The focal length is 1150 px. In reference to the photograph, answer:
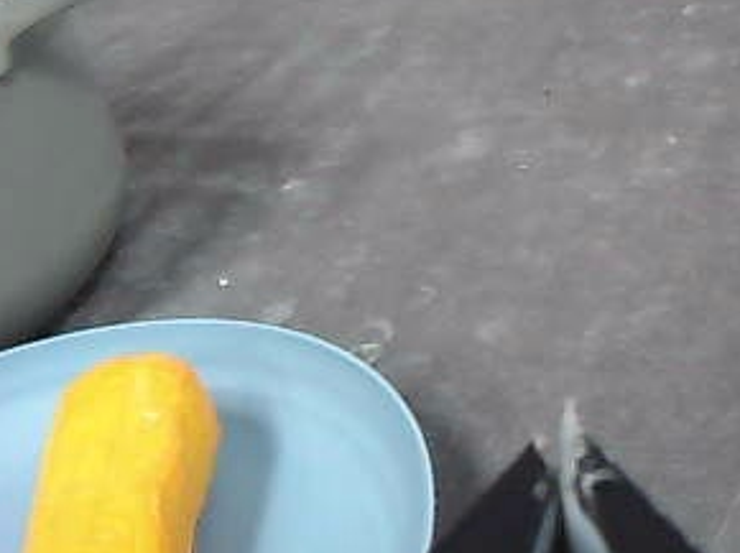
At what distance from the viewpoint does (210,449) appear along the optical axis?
319mm

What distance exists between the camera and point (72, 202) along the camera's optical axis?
0.406 meters

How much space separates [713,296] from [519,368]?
68 millimetres

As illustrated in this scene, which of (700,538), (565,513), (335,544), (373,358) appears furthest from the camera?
(373,358)

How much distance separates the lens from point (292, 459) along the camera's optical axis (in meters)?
0.331

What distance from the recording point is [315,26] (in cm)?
64.3

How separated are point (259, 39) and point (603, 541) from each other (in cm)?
57.1

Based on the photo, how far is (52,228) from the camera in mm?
397

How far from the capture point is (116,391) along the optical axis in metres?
0.314

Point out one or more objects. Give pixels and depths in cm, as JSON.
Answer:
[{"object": "corn", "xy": [116, 513], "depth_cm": 28.1}, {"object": "plate", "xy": [312, 429], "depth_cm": 33.5}]

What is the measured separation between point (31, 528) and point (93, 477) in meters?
0.017

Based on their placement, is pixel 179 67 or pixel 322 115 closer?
pixel 322 115

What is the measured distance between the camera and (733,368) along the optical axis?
1.072 ft

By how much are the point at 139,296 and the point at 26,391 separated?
75 mm

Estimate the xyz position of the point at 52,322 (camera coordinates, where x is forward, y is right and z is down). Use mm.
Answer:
(433, -110, 16)

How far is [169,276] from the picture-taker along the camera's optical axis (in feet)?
1.462

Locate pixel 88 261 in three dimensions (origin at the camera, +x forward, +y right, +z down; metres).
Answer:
(0.419, -0.095, -0.006)

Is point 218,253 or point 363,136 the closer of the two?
point 218,253
